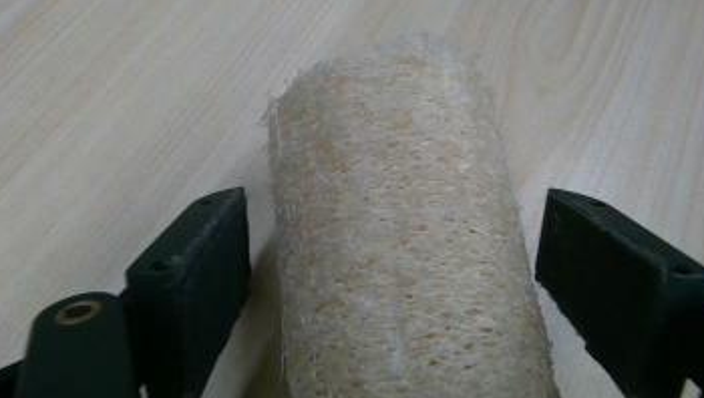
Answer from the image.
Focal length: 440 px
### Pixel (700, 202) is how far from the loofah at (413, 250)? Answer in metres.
0.113 m

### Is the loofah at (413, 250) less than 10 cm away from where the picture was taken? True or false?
True

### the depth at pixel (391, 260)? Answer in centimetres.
6.6 cm

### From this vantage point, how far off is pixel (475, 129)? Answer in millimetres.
77 mm

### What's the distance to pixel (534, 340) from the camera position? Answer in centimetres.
6.6 cm

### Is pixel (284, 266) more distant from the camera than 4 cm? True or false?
True

